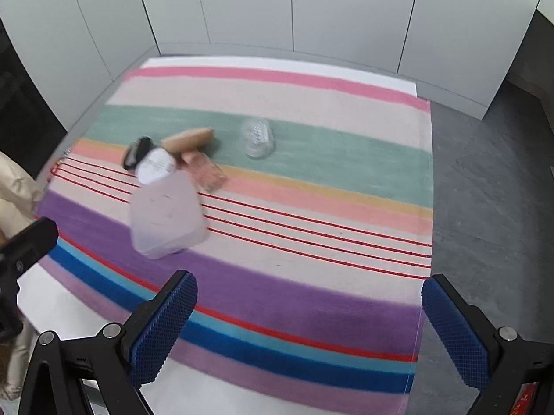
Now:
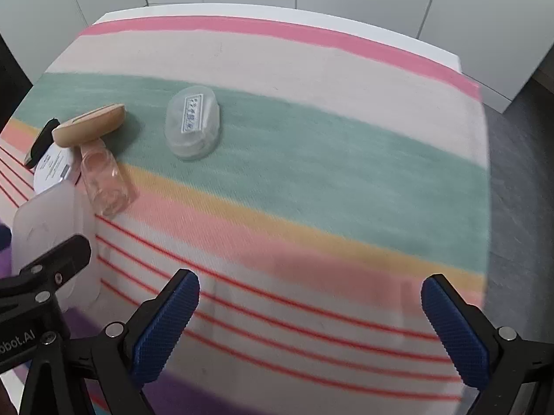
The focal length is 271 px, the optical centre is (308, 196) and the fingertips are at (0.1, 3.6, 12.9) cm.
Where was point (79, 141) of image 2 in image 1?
[184, 149]
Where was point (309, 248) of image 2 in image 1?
[330, 196]
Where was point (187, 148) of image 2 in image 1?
[257, 152]
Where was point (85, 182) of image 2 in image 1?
[192, 172]
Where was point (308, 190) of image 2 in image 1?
[327, 170]
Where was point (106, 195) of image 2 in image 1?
[208, 179]
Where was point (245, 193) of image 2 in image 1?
[293, 173]
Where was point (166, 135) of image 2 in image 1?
[243, 145]
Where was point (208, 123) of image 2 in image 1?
[269, 138]
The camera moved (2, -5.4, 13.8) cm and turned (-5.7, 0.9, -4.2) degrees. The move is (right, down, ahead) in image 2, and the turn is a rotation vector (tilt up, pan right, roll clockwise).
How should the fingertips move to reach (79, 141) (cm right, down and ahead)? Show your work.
Same point in image 1: (184, 149)
Lens distortion: too large to triangulate
Estimated depth ≈ 13.4 cm
Right of the camera ≈ -15.8 cm
Down from the camera ≈ -3.8 cm
From the fingertips = (right, down, depth) - fingertips = (-15.8, -3.8, 13.4) - (0.1, 3.6, 12.9) = (-15.9, -7.4, 0.5) cm
Would closing now pinch that exact spot? no
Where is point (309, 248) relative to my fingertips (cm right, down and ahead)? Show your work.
Same point in image 1: (330, 196)
Lens distortion: small
With the camera's turn undone = (330, 196) rotated by (5.7, -0.9, 4.2) degrees = (327, 170)
Disparity in y = 170 - 248 = -78 px
Pixels from centre = 170 - 196 = -26 px
Depth = (focal length × move down - pixels from centre × move ahead) / disparity = (271 × (-5.4) - (-26) × 13.8) / (-78) = (-1463.4 - (-358.8)) / (-78) = -1104.6 / (-78) = 14.2 cm
Right of the camera = (x - centre x) × depth / focal length = (309 - 308) × 14.2 / 271 = 0.1 cm
Down from the camera = (y - centre y) × depth / focal length = (248 - 196) × 14.2 / 271 = 2.7 cm
From the fingertips = (right, down, depth) - fingertips = (0.1, 2.7, 14.2) - (0.1, 3.6, 12.9) = (0.0, -0.9, 1.3) cm
Would closing now pinch that exact spot? maybe
